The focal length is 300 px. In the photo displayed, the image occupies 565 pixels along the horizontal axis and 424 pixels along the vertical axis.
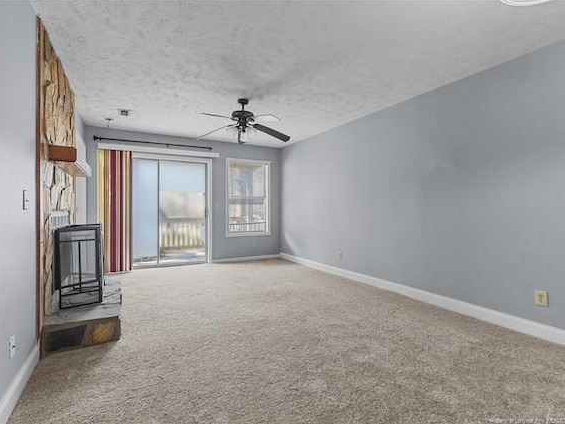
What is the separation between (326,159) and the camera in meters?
5.25

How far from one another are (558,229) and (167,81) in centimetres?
385

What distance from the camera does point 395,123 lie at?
3966mm

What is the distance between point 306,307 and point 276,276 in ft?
4.92

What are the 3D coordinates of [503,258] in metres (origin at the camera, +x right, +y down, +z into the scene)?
(2.07, 0.44, 2.88)

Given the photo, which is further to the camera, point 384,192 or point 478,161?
point 384,192

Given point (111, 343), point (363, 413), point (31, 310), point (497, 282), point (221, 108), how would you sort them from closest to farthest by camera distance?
point (363, 413) < point (31, 310) < point (111, 343) < point (497, 282) < point (221, 108)

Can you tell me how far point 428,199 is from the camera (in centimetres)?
357

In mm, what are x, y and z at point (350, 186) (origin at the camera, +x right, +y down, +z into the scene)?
(1058, -397, 4743)

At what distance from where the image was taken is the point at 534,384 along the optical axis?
191cm

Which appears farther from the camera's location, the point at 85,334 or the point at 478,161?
the point at 478,161

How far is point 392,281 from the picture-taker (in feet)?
13.2

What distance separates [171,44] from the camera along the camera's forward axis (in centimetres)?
246

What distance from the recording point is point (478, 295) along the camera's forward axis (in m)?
3.06

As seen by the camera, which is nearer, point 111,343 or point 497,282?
point 111,343

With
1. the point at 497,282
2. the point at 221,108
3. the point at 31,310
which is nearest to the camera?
the point at 31,310

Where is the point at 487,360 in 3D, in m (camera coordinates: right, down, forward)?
(1.47, 1.07, 2.20)

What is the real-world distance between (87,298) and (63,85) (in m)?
2.07

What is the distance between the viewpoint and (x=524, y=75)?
2718mm

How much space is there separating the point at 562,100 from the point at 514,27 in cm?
74

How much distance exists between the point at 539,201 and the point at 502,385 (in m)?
1.62

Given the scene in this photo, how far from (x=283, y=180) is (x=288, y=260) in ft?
5.58

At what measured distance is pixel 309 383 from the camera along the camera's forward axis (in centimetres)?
189
